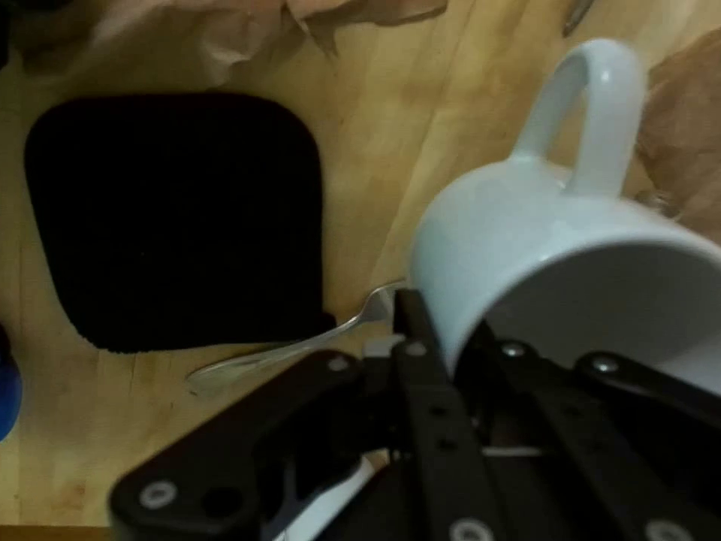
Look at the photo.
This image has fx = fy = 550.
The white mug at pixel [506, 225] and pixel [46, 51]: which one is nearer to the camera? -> The white mug at pixel [506, 225].
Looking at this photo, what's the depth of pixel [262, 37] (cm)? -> About 25.0 cm.
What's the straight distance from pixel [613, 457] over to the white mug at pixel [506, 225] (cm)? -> About 7.6 cm.
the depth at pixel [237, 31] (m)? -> About 0.246 m.
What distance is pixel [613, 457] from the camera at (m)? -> About 0.088 m.
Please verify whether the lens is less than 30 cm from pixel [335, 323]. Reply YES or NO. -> NO.
